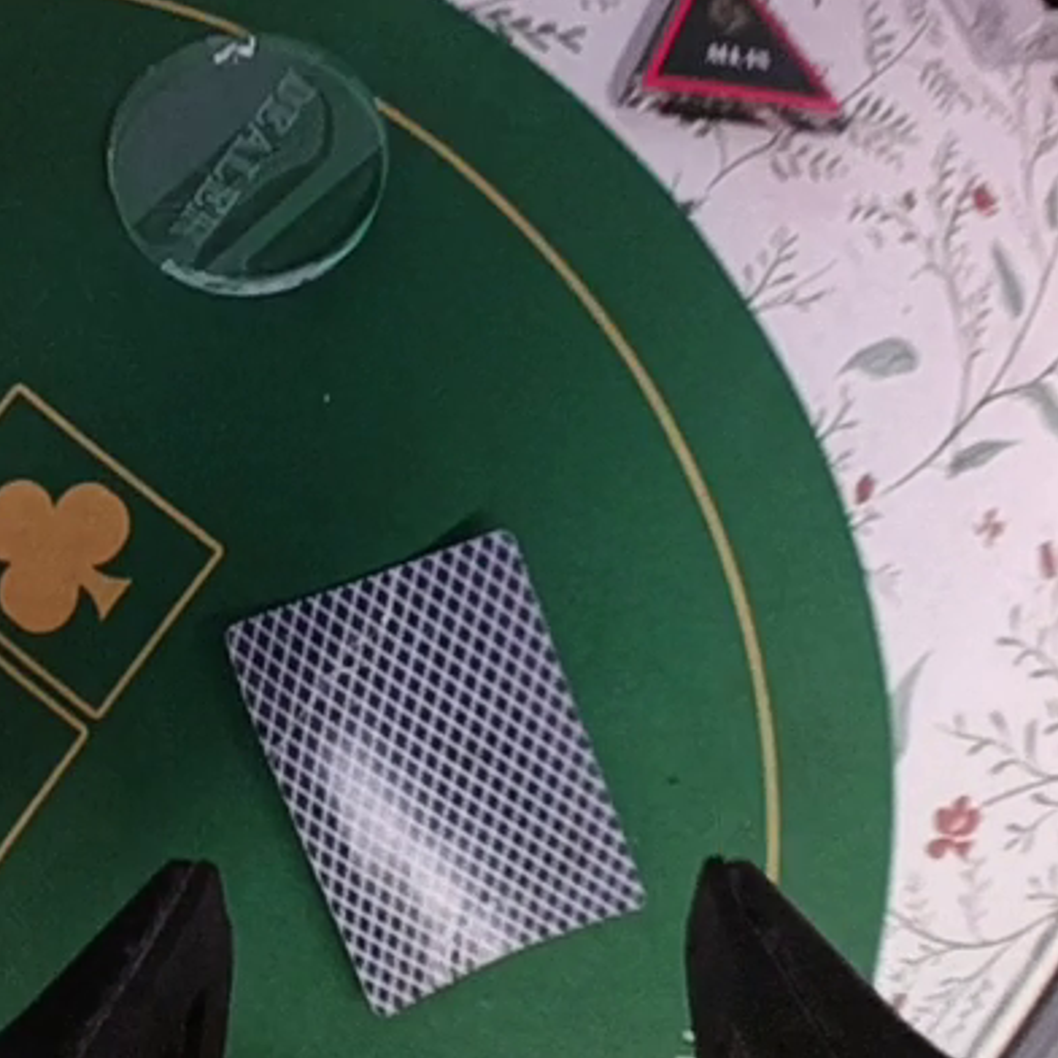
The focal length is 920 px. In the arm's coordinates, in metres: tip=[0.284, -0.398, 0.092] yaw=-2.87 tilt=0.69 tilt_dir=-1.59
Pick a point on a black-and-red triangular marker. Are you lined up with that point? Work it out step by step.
Black-and-red triangular marker: pixel (727, 36)
Going straight down, the gripper lands at: (366, 790)
Error right in the picture ≈ 0.089 m
Error up in the picture ≈ 0.179 m
Picture right, in the arm's axes = (cos(yaw), sin(yaw)) = (cos(-2.87), sin(-2.87)) = (-0.963, -0.268)
Picture up, in the arm's axes = (-sin(yaw), cos(yaw)) = (0.268, -0.963)
Move = error right * picture right + error up * picture up = 0.089 * (-0.963, -0.268) + 0.179 * (0.268, -0.963) = (-0.038, -0.196) m
Goal = tip + move = (0.284, -0.398) + (-0.038, -0.196) = (0.246, -0.594) m
Distance to move = sqrt((-0.038)^2 + (-0.196)^2) = 0.200 m
Lined up (within 0.02 m)? 0.200 >= 0.02, so no
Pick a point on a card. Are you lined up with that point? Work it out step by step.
Card: pixel (433, 765)
Going straight down, the gripper lands at: (366, 790)
Error right in the picture ≈ 0.014 m
Error up in the picture ≈ 0.004 m
Picture right, in the arm's axes = (cos(yaw), sin(yaw)) = (cos(-2.87), sin(-2.87)) = (-0.963, -0.268)
Picture up, in the arm's axes = (-sin(yaw), cos(yaw)) = (0.268, -0.963)
Move = error right * picture right + error up * picture up = 0.014 * (-0.963, -0.268) + 0.004 * (0.268, -0.963) = (-0.012, -0.008) m
Goal = tip + move = (0.284, -0.398) + (-0.012, -0.008) = (0.272, -0.406) m
Distance to move = sqrt((-0.012)^2 + (-0.008)^2) = 0.014 m
Lined up (within 0.02 m)? 0.014 < 0.02, so yes
